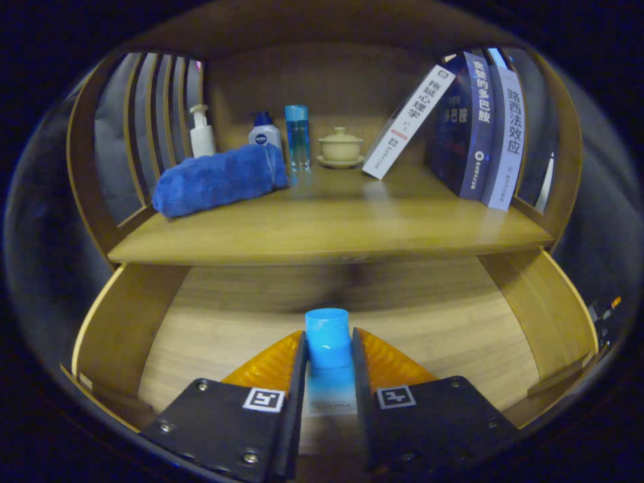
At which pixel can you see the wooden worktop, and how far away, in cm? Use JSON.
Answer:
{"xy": [333, 227], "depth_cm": 19.2}

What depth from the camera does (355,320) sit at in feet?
0.785

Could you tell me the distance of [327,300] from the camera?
267 mm

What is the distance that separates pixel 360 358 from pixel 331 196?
207 millimetres

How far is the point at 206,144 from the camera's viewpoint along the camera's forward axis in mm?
336

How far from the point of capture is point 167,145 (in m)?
0.257

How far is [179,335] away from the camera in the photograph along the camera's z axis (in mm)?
214

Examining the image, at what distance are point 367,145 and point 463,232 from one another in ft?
1.126

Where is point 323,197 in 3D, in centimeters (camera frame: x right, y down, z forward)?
(0.2, -6.0, 25.7)

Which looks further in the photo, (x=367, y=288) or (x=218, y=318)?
(x=367, y=288)

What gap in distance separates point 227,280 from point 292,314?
0.123 m

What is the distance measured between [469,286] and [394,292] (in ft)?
0.406

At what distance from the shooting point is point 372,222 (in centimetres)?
19.8

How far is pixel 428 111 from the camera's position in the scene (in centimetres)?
22.8

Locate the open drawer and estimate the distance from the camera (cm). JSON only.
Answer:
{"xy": [231, 323], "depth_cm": 23.7}

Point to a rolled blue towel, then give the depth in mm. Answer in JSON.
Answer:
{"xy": [221, 179], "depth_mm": 225}

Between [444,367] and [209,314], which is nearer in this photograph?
[444,367]

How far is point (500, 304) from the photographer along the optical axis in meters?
0.227

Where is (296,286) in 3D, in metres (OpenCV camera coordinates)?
(-0.035, 0.069, 0.291)

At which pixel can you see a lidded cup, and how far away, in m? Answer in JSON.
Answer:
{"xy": [339, 146], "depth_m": 0.339}

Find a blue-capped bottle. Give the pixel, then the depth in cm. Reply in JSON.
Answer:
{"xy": [327, 345], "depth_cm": 12.0}

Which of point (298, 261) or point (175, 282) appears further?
point (175, 282)
